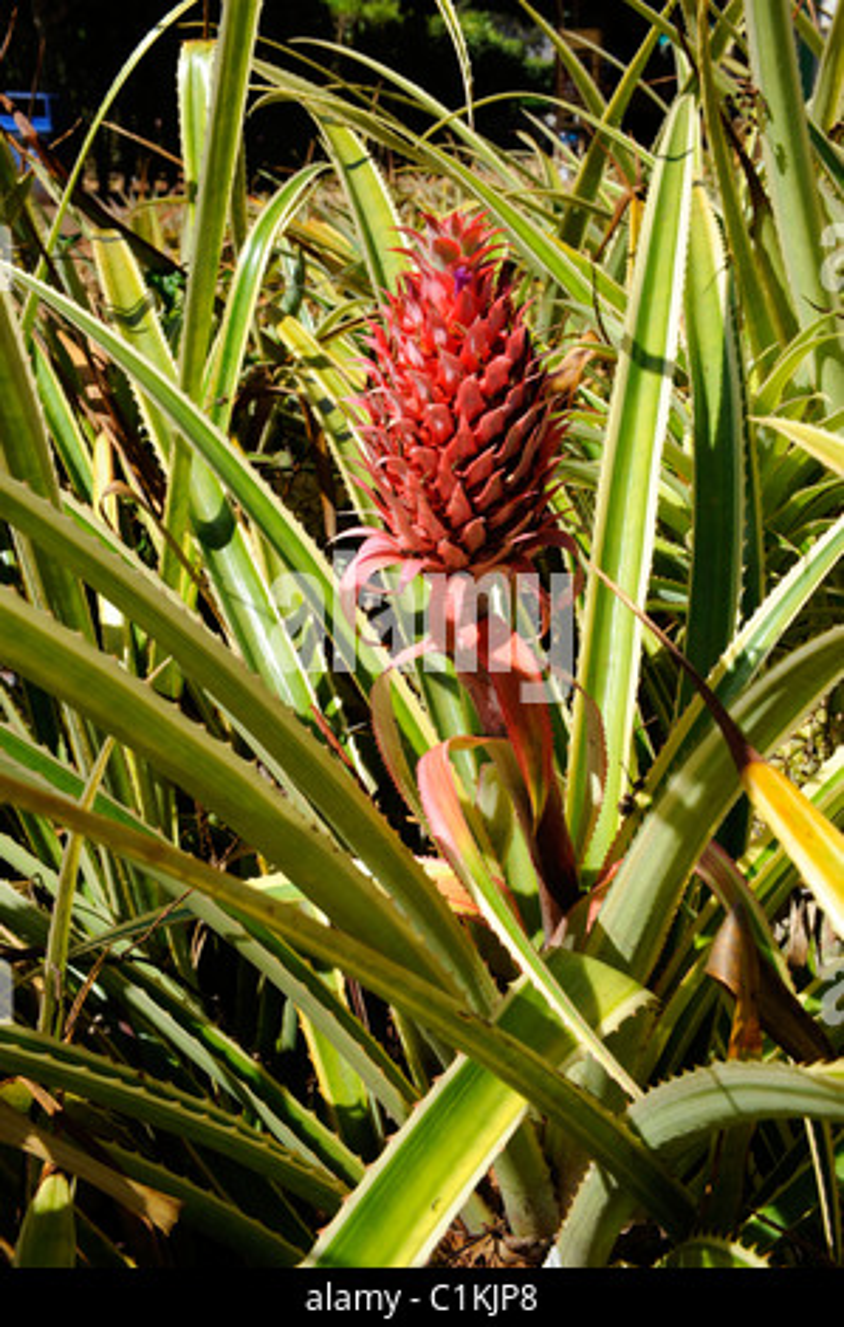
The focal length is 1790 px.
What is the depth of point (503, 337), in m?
0.701
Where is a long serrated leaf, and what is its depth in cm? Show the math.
Location: (712, 444)
Edges: (690, 693), (701, 190)
Span in the image = √((701 − 690)² + (693 − 190)²) = 503 px
True span ≈ 23.6 cm
Distance from the camera = focal length × true span ÷ span in the image = 1790 × 23.6 ÷ 503 = 84.0 cm
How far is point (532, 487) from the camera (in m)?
0.706
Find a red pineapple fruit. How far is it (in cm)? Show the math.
Location: (455, 413)
Edges: (455, 213), (458, 571)
Span in the image = √((458 − 455)² + (571 − 213)²) = 358 px
True span ≈ 14.0 cm
Distance from the camera = focal length × true span ÷ span in the image = 1790 × 14.0 ÷ 358 = 70.0 cm
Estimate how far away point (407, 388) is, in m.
0.696
